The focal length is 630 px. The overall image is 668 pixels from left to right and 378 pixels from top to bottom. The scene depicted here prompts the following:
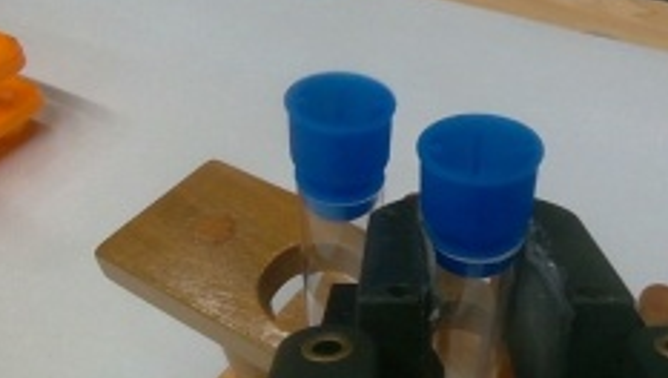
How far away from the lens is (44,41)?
38.8 centimetres

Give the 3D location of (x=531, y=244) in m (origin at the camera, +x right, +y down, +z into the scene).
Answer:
(0.027, 0.008, 0.082)

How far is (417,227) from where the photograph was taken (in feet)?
0.285

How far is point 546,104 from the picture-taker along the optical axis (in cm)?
29.1

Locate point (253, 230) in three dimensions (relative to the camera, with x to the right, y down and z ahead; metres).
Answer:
(-0.016, 0.009, 0.132)

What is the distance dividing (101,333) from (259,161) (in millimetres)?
99

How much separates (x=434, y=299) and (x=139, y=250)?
74 millimetres

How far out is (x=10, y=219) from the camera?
0.275m

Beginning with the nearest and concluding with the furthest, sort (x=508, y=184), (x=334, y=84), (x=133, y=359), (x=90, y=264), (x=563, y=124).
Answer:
(x=508, y=184) → (x=334, y=84) → (x=133, y=359) → (x=90, y=264) → (x=563, y=124)

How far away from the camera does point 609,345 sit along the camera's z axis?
70 millimetres

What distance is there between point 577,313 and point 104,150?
27.1cm

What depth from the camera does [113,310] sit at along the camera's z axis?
231mm

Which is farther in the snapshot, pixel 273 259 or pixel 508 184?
pixel 273 259

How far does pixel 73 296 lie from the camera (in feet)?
0.783

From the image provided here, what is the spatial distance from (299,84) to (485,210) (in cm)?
3.9

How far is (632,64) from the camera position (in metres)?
0.309

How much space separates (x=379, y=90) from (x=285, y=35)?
28.3 cm

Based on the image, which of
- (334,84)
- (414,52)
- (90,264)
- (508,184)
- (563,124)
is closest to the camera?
(508,184)

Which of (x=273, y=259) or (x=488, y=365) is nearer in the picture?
(x=488, y=365)

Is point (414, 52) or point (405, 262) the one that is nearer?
point (405, 262)

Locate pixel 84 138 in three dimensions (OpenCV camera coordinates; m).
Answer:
(-0.117, -0.023, 0.312)

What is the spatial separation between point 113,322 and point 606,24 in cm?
32.8

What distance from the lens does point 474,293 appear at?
77mm
